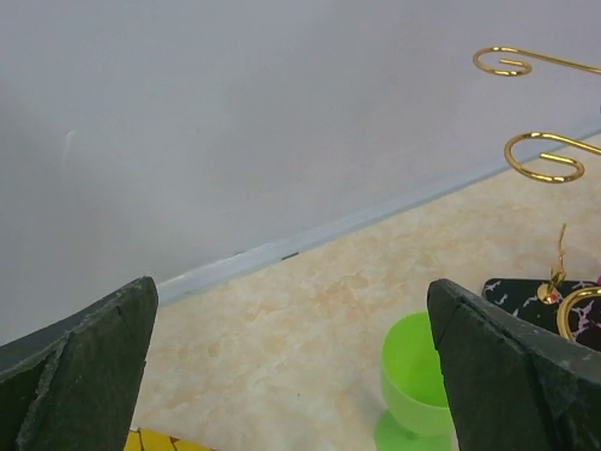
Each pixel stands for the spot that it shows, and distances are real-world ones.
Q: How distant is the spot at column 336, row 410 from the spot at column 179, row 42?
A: About 40.5 centimetres, straight-line.
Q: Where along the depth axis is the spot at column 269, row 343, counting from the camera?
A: About 56.1 centimetres.
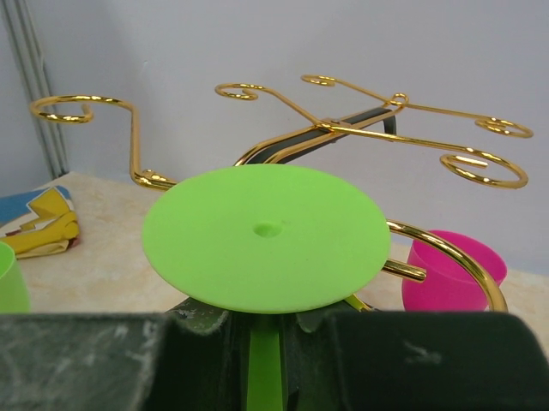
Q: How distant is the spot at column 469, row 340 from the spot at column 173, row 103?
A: About 69.5 centimetres, straight-line.
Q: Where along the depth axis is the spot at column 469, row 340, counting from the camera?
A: About 3.3 centimetres.
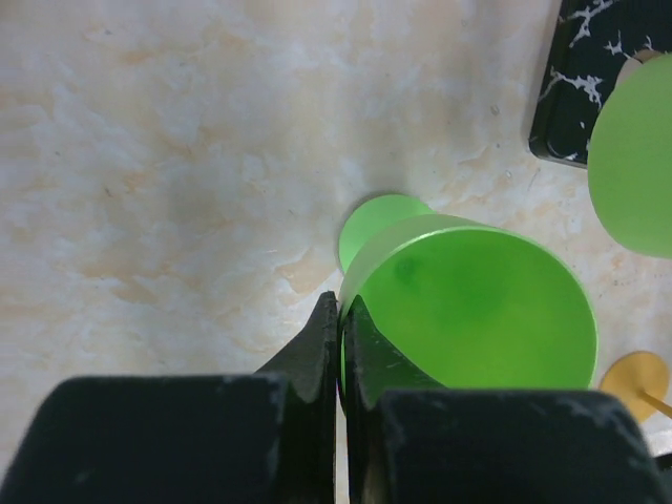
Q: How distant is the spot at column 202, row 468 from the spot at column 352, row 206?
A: About 26.1 centimetres, straight-line.
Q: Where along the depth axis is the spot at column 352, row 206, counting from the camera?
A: About 28.6 centimetres.
